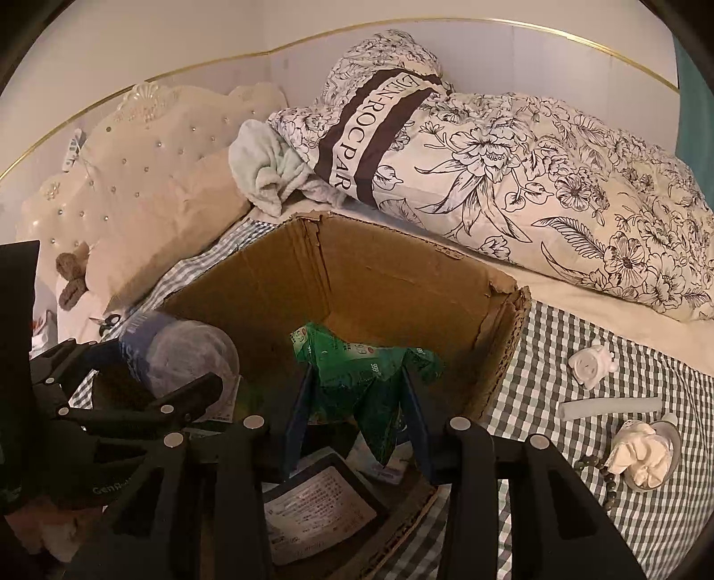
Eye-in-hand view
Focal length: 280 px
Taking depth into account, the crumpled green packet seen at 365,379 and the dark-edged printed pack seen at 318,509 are 4.9 inches apart.
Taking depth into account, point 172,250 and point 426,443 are 21.7 inches apart.
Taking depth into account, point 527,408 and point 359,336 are 8.5 inches apart.
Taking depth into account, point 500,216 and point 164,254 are 23.0 inches apart.
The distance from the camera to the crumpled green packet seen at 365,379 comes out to 4.4 inches.
